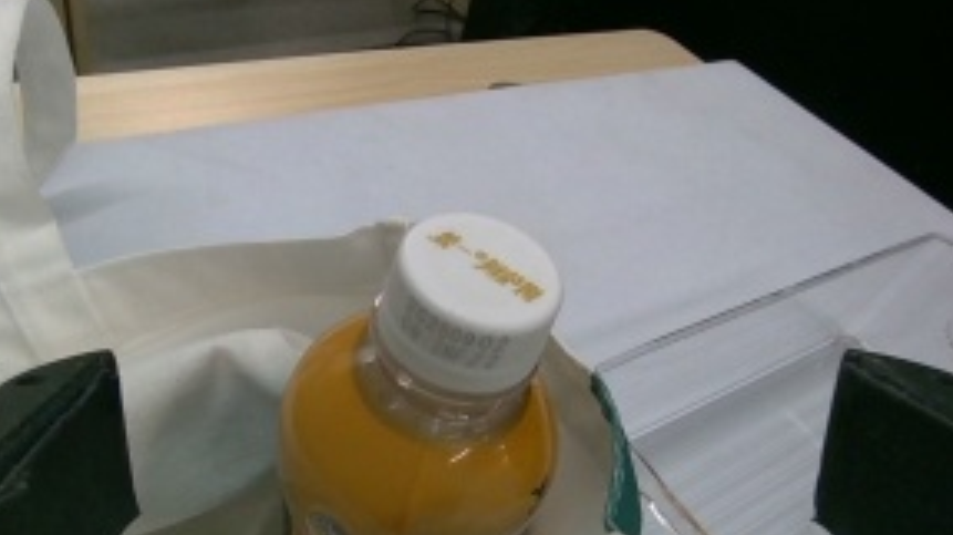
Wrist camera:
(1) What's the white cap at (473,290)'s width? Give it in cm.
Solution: 2.7 centimeters
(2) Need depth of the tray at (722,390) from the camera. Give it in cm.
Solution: 35.5 centimeters
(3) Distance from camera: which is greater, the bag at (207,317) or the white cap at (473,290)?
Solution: the bag
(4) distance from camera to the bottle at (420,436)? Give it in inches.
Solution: 5.1 inches
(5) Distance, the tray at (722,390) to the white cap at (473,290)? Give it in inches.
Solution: 11.1 inches
